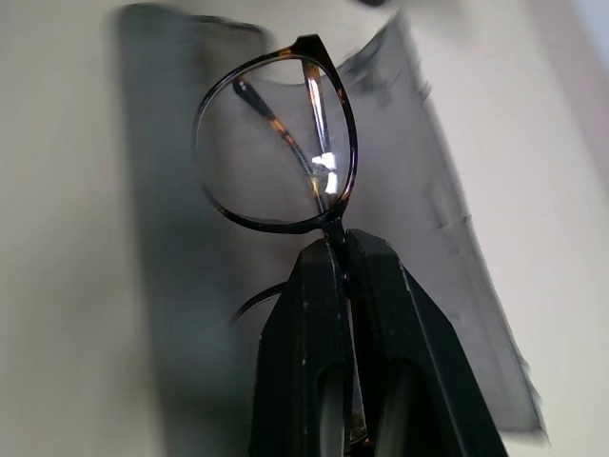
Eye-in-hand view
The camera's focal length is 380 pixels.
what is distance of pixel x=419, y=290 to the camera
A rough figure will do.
7 cm
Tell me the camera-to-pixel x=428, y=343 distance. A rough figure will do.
6 cm
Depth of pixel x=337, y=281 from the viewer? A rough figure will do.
7 cm
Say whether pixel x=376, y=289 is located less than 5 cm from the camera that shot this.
no
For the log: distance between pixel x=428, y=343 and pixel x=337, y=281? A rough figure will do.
2 cm
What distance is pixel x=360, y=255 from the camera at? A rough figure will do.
8 cm
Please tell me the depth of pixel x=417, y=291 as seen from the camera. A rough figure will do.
7 cm
